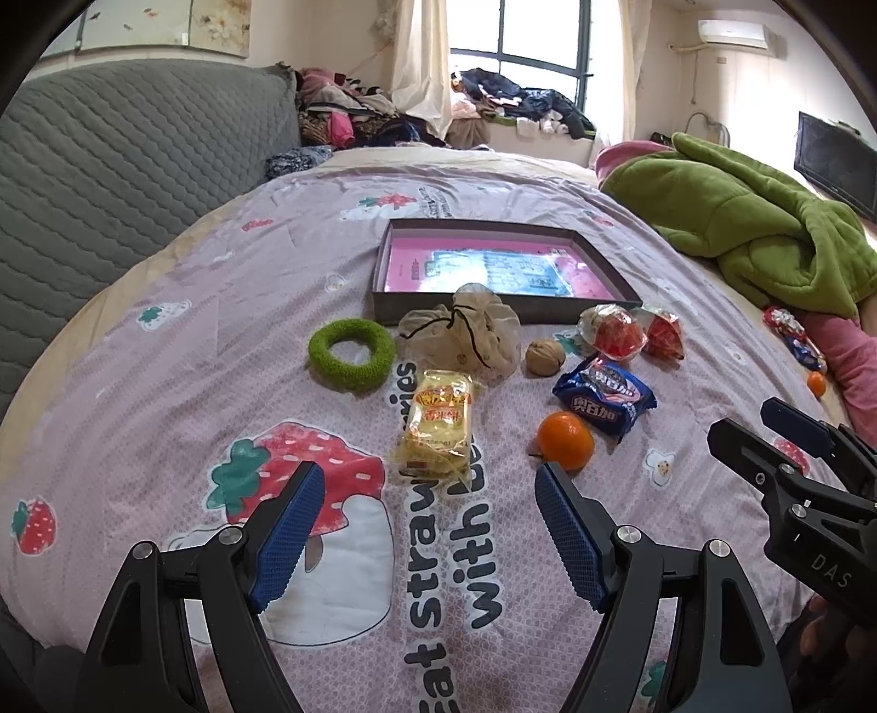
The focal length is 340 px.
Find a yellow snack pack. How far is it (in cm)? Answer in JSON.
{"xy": [437, 439], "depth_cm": 18.8}
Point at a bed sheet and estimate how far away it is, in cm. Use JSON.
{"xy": [437, 593], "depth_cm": 15.0}
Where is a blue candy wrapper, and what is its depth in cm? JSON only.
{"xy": [598, 389], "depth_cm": 22.0}
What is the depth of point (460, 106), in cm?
198.7
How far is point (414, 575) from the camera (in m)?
0.157
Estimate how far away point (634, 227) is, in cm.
59.2
